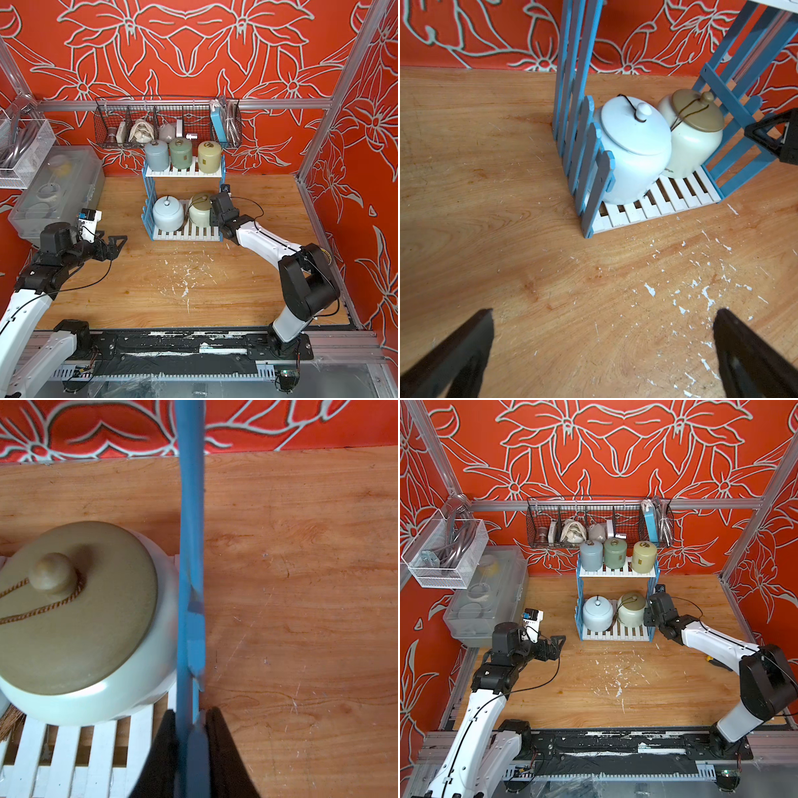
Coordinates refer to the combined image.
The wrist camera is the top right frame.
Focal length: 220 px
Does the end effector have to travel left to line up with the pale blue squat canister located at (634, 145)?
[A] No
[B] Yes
[A]
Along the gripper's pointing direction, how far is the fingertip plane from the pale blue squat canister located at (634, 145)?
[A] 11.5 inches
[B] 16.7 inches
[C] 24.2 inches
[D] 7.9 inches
[D]
